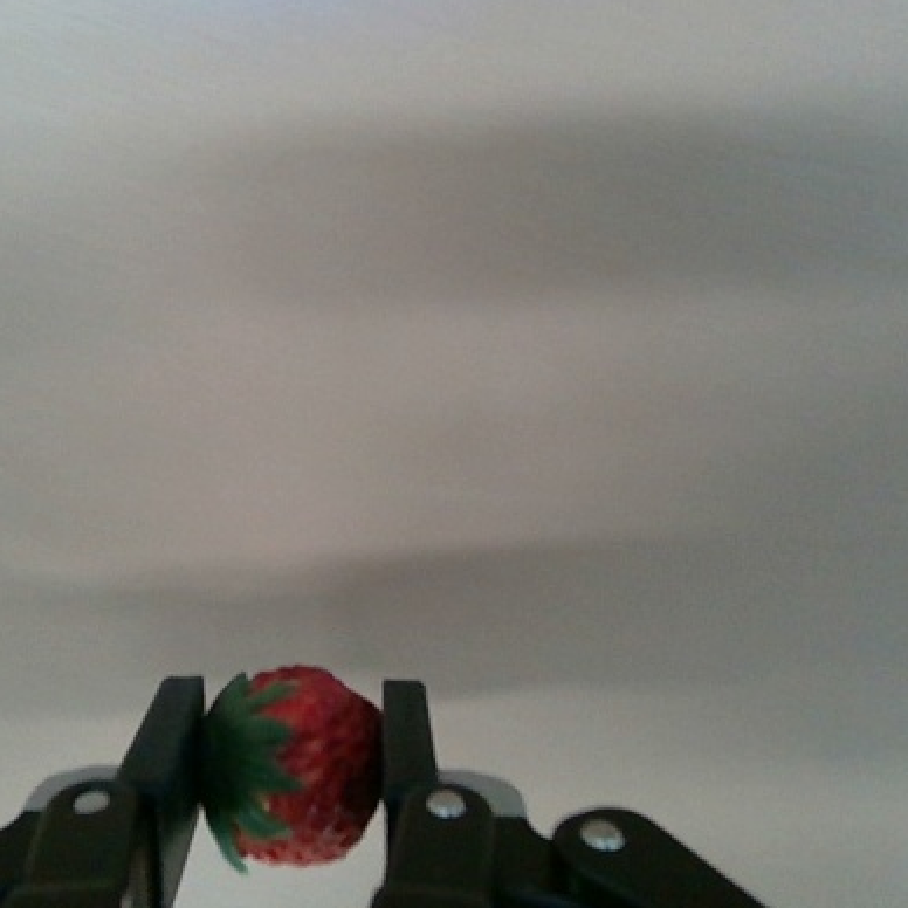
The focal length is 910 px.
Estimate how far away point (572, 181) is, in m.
0.162
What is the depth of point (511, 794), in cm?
14.8
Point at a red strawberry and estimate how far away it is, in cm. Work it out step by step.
Location: (291, 792)
Endpoints: (291, 668), (291, 862)
Span in pixels = 862 - 668 = 194 px
Physical span ~ 2.7 cm
Depth = focal length * physical span / span in pixels = 910 * 2.7 / 194 = 12.7 cm
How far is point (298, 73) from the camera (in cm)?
15.7
